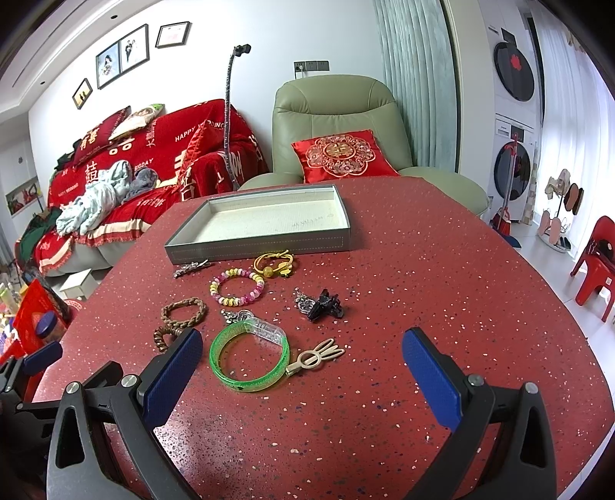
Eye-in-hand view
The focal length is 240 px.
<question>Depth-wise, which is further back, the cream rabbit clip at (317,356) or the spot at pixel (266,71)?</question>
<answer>the spot at pixel (266,71)</answer>
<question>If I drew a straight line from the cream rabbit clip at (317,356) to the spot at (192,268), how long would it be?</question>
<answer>approximately 23.2 cm</answer>
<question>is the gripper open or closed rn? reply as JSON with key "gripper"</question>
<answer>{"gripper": "open"}</answer>
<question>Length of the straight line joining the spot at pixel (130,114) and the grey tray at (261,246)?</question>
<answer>approximately 220.4 cm</answer>
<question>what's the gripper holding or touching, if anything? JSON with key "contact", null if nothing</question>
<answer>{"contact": null}</answer>
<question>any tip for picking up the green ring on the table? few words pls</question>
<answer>pinch the rim gently</answer>
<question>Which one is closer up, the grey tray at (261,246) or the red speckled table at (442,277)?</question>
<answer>the red speckled table</answer>
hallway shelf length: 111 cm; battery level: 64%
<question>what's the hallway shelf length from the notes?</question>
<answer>111 cm</answer>
